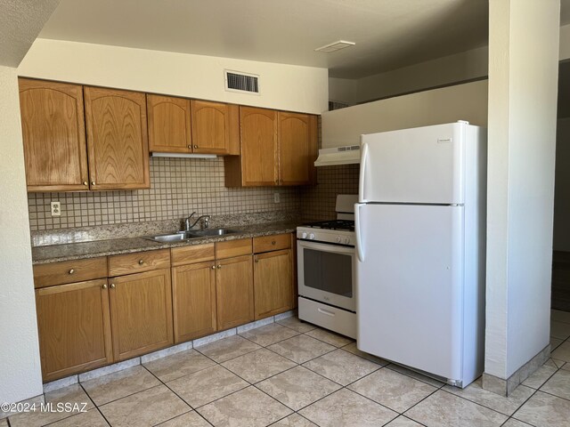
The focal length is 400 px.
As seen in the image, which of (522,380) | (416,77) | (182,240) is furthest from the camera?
(416,77)

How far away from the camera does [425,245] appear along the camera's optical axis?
2490mm

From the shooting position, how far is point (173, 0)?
7.75ft

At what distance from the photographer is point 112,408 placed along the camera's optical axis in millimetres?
2357

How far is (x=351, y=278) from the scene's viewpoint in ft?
10.5

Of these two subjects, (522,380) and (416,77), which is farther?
(416,77)

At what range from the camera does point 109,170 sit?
2980mm

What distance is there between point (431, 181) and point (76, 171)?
240cm

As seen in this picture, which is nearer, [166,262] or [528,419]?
[528,419]

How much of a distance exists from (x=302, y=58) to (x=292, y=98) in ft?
1.39

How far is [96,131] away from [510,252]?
9.44 ft

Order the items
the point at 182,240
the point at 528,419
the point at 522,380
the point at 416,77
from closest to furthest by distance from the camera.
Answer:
the point at 528,419 < the point at 522,380 < the point at 182,240 < the point at 416,77

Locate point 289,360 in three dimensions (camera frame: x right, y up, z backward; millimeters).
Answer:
(36, -1084, -2941)

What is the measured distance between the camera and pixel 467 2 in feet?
8.33

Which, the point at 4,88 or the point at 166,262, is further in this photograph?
the point at 166,262

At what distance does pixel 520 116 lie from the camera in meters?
2.39

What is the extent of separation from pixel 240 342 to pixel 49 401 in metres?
1.38

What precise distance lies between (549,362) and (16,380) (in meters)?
3.47

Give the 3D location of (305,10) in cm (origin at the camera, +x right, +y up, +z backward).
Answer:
(13, 132, -260)

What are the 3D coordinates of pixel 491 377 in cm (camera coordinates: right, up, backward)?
(125, -100, -243)

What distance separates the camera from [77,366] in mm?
2621

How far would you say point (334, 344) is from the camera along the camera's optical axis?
3232 millimetres

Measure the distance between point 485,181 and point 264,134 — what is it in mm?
2056
